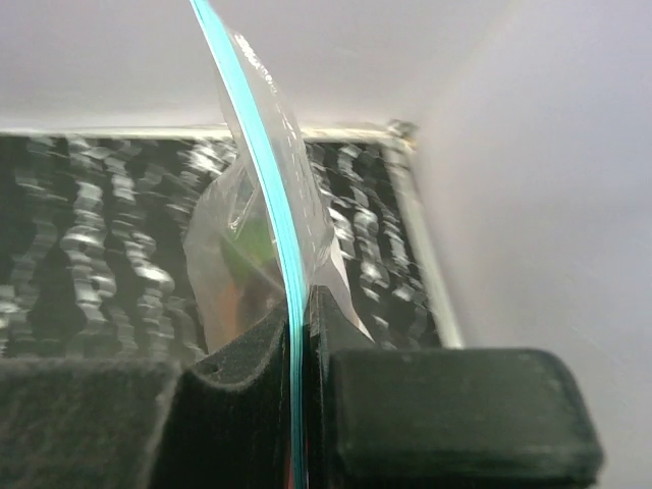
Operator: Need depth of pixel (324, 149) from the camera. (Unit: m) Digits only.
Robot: 0.548
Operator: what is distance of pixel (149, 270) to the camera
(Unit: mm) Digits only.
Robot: 413
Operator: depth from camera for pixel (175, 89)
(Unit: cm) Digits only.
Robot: 45.7
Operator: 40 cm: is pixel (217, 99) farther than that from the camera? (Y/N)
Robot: Y.
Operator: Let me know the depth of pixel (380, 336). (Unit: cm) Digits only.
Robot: 45.9
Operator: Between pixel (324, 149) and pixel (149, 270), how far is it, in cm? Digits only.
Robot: 27.5
